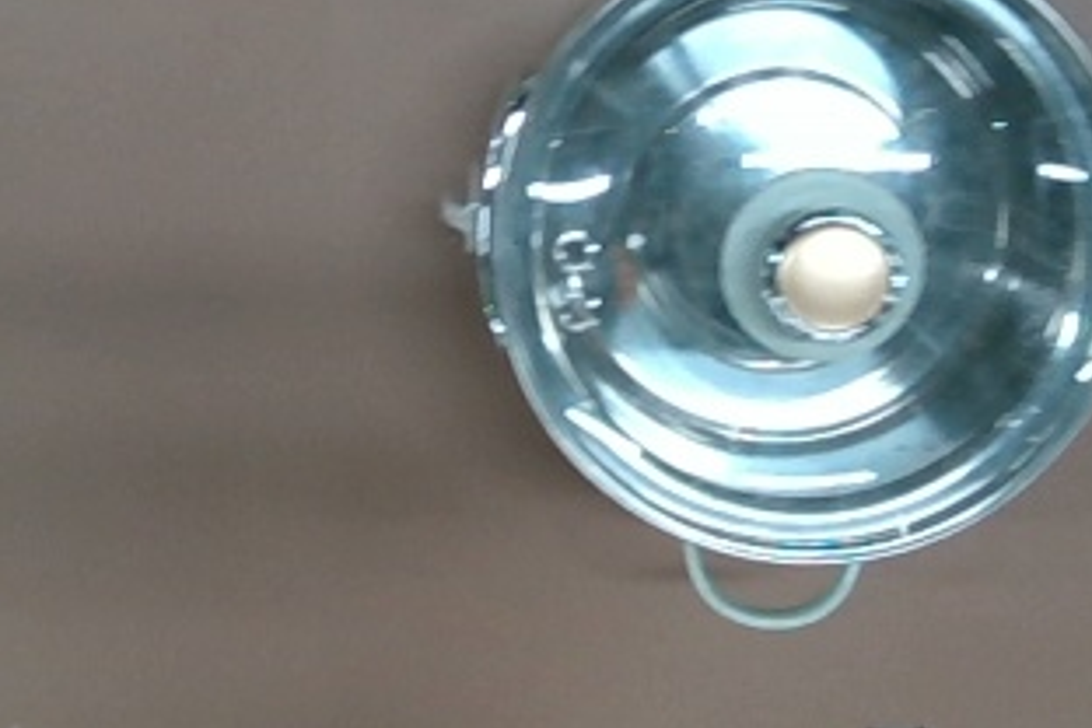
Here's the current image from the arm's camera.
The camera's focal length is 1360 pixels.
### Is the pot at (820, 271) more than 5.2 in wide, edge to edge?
Yes.

